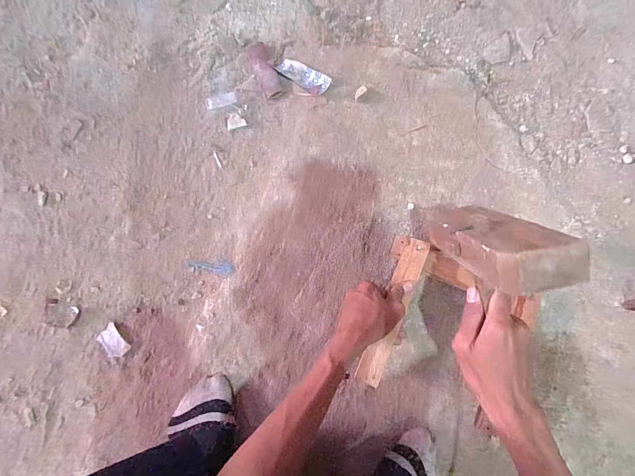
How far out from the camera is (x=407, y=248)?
0.517m

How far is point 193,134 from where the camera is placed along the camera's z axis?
57.4 cm

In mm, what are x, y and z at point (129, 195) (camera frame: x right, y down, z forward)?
(-305, -70, 565)

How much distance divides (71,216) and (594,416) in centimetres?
86.9

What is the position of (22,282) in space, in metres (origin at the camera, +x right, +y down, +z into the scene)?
(-0.466, 0.070, 0.554)

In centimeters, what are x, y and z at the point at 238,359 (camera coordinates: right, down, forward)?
(-12.0, 18.3, 52.5)

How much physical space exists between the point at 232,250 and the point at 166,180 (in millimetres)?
162

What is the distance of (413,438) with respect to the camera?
505 millimetres

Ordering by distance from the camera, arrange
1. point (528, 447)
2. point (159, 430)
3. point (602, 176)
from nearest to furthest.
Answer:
point (528, 447) → point (159, 430) → point (602, 176)

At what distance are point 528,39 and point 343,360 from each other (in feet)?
2.039

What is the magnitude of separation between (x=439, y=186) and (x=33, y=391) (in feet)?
2.286

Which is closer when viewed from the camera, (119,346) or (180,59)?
(119,346)

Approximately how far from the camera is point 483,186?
550 mm

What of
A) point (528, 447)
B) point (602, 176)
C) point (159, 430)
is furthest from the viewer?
point (602, 176)

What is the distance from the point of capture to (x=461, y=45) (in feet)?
1.932

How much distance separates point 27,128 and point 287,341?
54.4 centimetres

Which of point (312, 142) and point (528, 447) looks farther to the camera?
point (312, 142)

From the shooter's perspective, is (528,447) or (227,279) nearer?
(528,447)

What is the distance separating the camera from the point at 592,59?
59.0cm

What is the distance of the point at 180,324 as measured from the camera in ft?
1.782

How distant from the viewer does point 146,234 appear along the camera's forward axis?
56.0cm

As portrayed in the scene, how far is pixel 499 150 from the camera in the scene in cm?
55.3

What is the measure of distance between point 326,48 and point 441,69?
19.5cm
